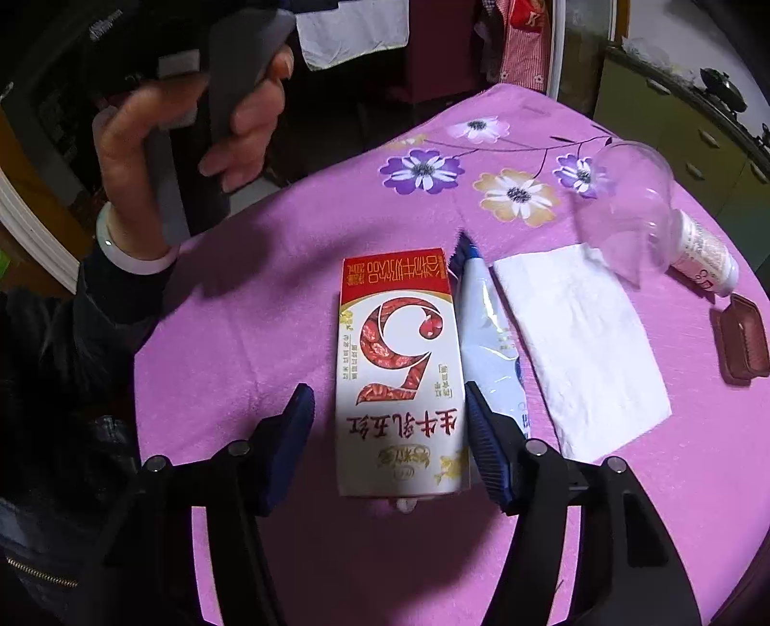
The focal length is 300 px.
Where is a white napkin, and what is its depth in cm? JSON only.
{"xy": [597, 372], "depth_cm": 13.3}
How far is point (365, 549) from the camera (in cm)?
11.2
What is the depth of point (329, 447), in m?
0.140
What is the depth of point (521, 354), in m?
0.148
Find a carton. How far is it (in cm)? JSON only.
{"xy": [399, 374], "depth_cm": 11.8}
